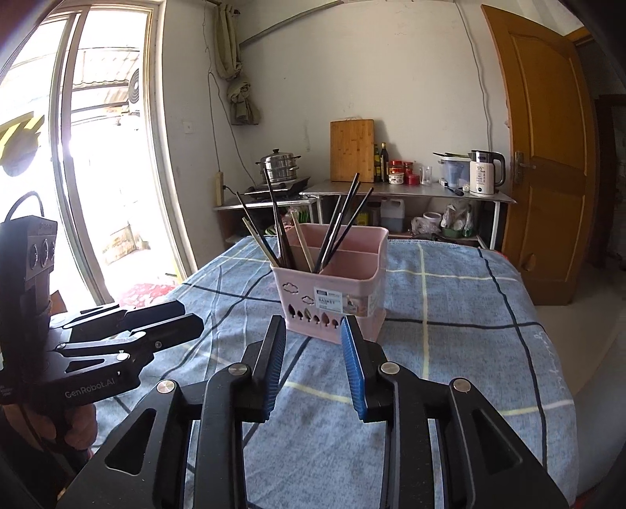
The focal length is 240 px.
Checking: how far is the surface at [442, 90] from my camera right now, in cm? 109.1 centimetres
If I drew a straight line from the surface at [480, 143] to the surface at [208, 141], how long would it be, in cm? 181.8 centimetres
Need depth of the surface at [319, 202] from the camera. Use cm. 130.9 centimetres
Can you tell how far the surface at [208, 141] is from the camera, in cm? 136.9 centimetres
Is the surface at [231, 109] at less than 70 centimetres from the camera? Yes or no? No
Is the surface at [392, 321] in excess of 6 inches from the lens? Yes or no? Yes
